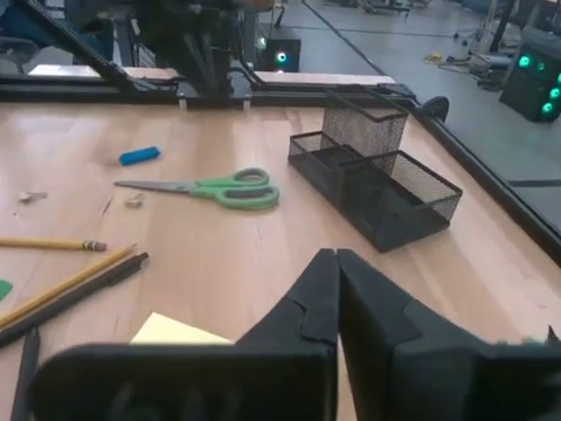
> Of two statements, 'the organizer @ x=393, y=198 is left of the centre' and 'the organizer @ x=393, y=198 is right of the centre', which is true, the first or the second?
the second
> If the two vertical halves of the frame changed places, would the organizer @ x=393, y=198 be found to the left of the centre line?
yes
